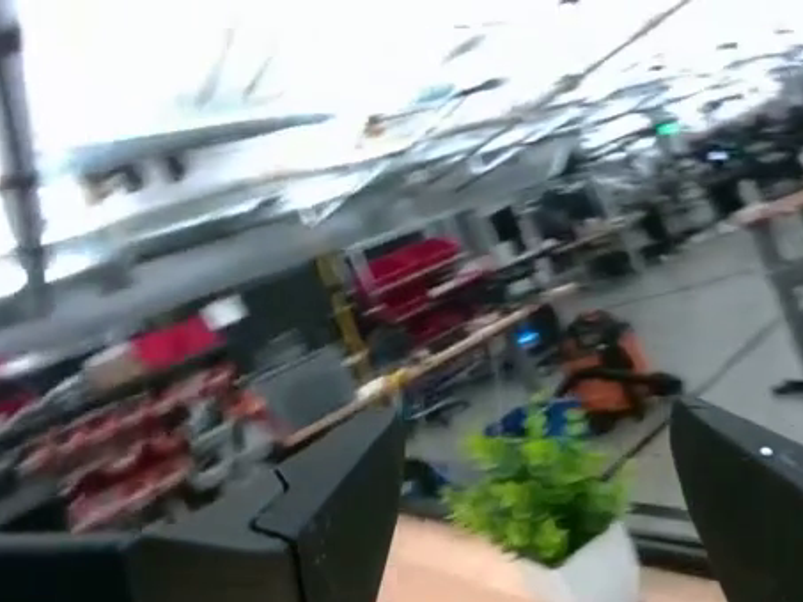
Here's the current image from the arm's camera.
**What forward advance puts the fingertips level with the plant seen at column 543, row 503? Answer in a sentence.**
The gripper's remaining advance to be level with the plant seen at column 543, row 503 is 8.9in.

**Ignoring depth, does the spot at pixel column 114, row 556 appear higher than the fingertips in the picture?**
No.

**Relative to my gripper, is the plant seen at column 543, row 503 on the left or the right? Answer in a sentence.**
Relative to my fingers, the plant seen at column 543, row 503 is on my right.

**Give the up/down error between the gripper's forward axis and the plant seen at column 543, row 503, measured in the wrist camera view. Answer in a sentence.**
The gripper's vertical error to the plant seen at column 543, row 503, expressed in its own frame, is 7.8in down.

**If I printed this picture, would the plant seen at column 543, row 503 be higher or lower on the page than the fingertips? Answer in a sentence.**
The plant seen at column 543, row 503 is lower in the picture.

